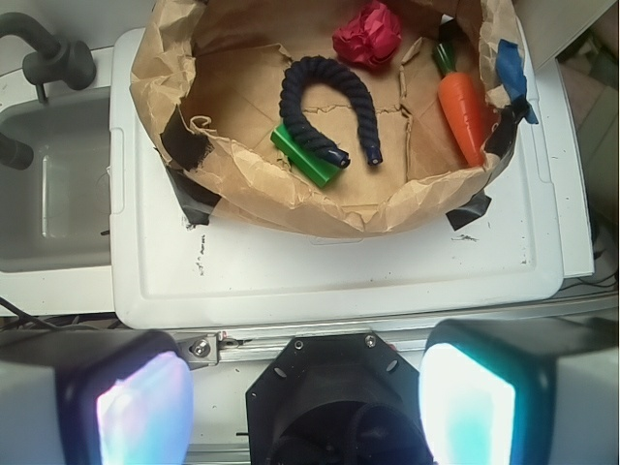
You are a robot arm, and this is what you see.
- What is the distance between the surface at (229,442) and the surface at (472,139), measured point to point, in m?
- 0.337 metres
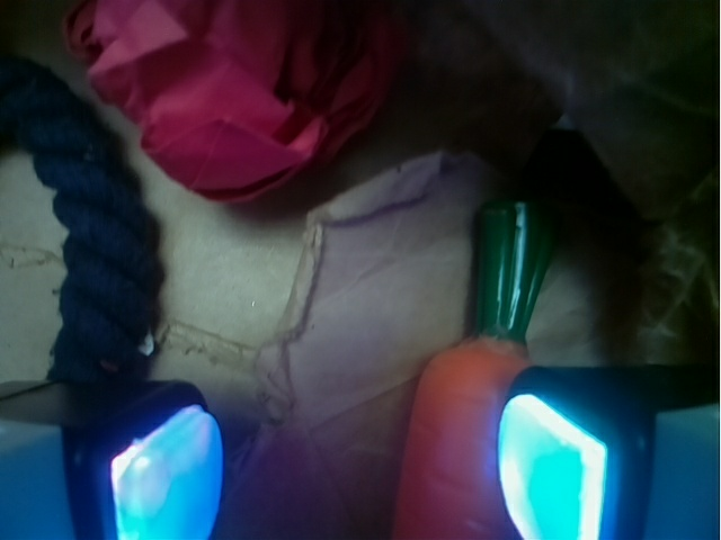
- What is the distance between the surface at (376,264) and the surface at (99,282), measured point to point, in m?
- 0.060 metres
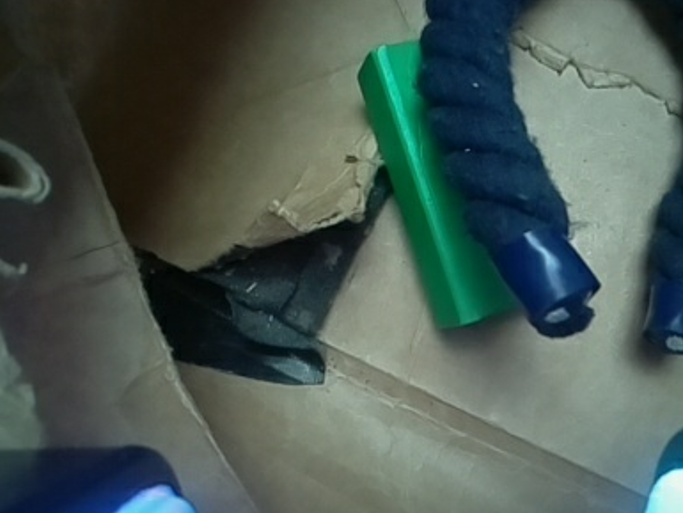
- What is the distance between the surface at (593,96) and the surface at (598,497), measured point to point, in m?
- 0.098 metres
